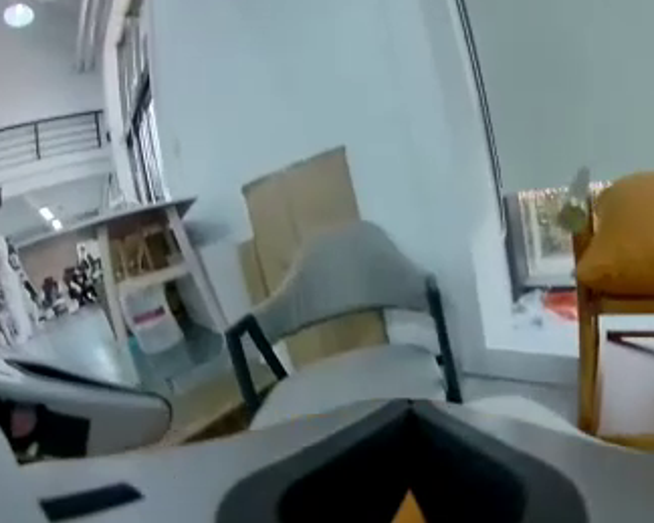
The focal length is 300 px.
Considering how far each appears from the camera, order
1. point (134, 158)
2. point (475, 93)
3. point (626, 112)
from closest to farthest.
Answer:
1. point (626, 112)
2. point (475, 93)
3. point (134, 158)

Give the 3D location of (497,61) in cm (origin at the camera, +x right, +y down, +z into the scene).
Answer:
(43.0, -54.7, 64.3)

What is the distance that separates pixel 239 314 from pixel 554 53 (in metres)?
1.69

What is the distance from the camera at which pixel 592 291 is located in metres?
0.26

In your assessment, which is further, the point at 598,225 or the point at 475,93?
the point at 475,93

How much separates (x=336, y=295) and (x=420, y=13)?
78.4 cm

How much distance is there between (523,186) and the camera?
70.0 cm

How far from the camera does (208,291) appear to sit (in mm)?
1542

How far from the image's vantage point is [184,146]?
1966 millimetres

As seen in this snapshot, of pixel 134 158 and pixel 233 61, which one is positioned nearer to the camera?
pixel 233 61

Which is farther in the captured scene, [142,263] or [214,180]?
[142,263]

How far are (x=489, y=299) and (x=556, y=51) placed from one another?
675 mm

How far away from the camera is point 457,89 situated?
646mm

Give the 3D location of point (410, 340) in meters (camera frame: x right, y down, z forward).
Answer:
(0.261, 0.256, 0.939)

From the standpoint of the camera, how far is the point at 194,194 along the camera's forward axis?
2.02 m

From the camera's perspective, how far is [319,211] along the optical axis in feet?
3.40

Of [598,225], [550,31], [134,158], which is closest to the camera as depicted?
[598,225]

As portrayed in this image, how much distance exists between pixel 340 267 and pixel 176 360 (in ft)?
4.12

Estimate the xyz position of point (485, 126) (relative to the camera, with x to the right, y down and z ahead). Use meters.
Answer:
(0.426, -0.383, 0.728)

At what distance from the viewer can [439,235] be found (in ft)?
2.33

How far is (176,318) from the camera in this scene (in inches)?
98.42

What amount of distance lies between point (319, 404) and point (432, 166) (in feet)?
1.97

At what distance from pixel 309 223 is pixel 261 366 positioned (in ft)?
2.65
